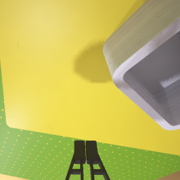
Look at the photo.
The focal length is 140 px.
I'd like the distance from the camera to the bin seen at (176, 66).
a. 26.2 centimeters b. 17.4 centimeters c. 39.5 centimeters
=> b.
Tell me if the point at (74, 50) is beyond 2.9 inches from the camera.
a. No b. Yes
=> b.
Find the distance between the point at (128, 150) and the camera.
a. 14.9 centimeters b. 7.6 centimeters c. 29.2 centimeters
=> c.
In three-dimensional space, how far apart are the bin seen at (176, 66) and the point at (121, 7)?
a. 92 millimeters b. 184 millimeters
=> a.
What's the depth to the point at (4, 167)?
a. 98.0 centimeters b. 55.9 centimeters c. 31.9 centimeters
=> c.
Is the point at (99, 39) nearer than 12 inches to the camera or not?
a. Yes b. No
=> a.
